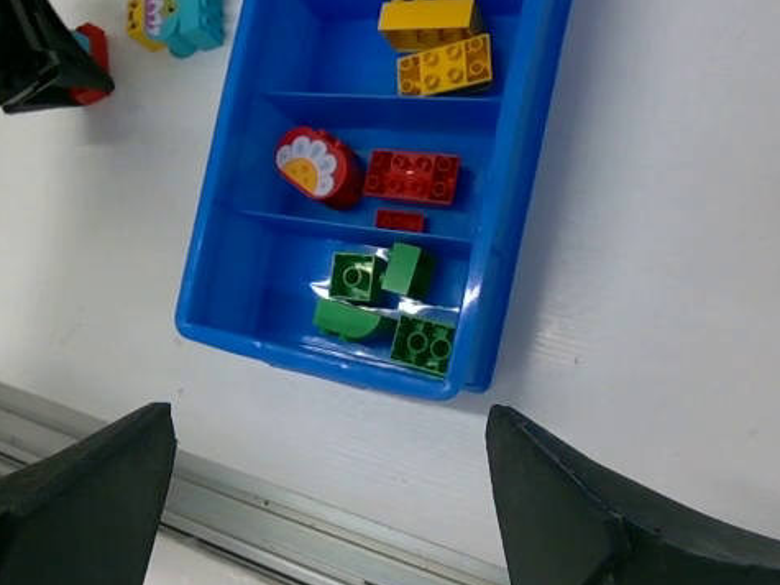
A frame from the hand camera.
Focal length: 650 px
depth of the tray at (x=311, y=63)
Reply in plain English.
The depth is 48.2 centimeters.
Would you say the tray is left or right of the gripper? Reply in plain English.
Left!
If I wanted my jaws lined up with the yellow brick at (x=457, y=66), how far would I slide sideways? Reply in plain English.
7.2 centimeters to the right or so.
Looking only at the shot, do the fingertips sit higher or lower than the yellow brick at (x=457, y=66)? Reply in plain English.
In the shot, the fingertips appear lower than the yellow brick at (x=457, y=66).
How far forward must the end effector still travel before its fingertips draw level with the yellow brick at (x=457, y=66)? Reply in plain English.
Approximately 32.2 centimeters.
